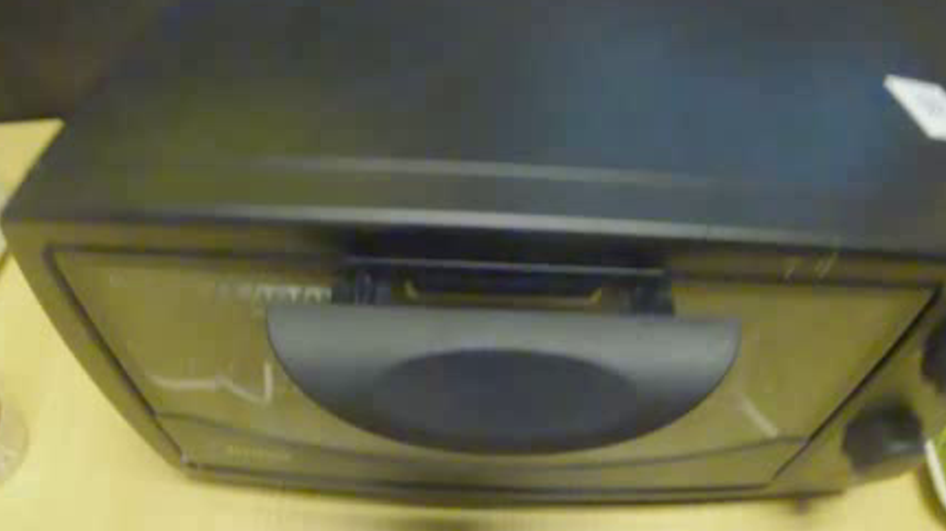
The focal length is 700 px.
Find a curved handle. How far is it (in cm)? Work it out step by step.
Position in the image: (494, 382)
Opposite edges: (286, 374), (712, 388)
Size in the image = sqrt((712 - 286)**2 + (388 - 374)**2) = 426 px
Actual size ~ 9.8 cm
Distance = focal length * actual size / size in the image = 700 * 9.8 / 426 = 16.1 cm
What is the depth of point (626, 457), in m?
0.246
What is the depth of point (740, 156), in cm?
17.4
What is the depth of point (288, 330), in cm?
15.9
